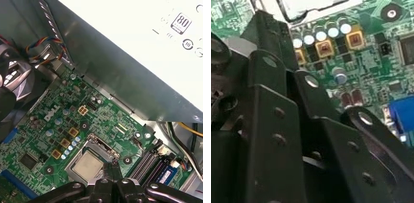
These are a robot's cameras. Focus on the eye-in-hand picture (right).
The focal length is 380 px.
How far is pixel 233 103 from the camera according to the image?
0.11 meters

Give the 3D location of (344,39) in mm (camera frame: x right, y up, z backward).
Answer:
(19, 38, -239)

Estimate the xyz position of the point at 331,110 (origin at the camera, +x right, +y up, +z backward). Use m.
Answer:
(0.005, -0.003, -0.122)

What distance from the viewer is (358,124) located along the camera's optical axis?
12.1cm

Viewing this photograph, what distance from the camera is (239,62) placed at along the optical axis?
120mm

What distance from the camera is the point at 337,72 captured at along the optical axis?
0.26 meters

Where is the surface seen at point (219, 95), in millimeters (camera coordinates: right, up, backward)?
(-28, 2, -113)

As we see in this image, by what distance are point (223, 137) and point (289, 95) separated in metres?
0.04

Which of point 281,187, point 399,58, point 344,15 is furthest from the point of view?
point 399,58

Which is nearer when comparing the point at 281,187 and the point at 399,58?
the point at 281,187

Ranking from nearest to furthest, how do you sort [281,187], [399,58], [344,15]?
[281,187]
[344,15]
[399,58]

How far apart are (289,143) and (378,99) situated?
194mm

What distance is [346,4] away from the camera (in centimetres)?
21.8

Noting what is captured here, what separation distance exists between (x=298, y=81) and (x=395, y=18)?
0.13 m

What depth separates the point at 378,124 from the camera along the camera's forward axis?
5.01 inches

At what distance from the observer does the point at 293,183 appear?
7.6cm

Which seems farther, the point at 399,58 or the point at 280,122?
the point at 399,58

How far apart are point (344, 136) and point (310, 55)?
0.15 m

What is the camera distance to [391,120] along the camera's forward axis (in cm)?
28.3

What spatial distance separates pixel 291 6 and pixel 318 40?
0.098 feet

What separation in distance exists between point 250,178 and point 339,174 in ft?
0.08

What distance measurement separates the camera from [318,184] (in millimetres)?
90
